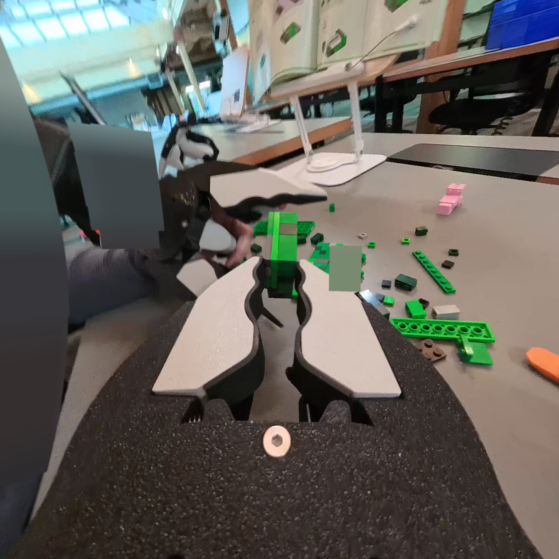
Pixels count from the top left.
camera-to-tall green lego block at x=283, y=251 distance	12.0 cm
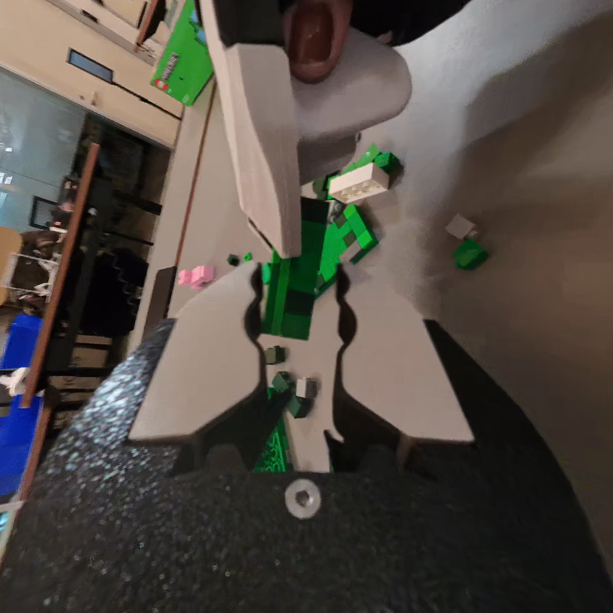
camera-to-spot at pixel x=102, y=142 distance	331.8 cm
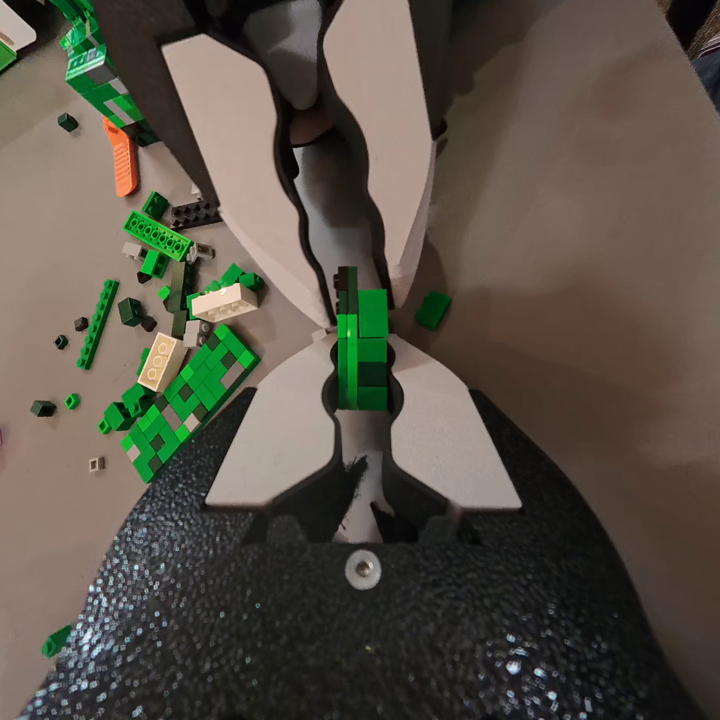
camera-to-spot at pixel x=374, y=255 distance	11.3 cm
